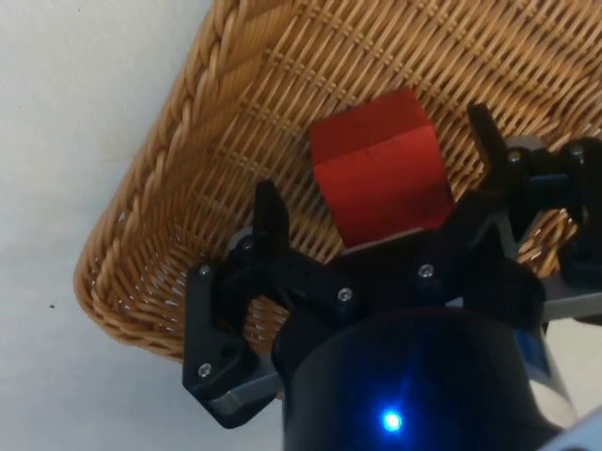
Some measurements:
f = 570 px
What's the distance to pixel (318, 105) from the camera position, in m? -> Roughly 0.267 m.
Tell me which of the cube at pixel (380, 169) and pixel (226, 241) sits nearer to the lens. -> I'd say the cube at pixel (380, 169).
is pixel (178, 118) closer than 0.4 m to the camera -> Yes
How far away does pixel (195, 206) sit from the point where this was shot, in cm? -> About 29.2 cm.
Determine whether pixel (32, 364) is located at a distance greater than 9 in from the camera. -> Yes
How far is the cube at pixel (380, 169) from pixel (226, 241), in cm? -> Just about 11.0 cm.
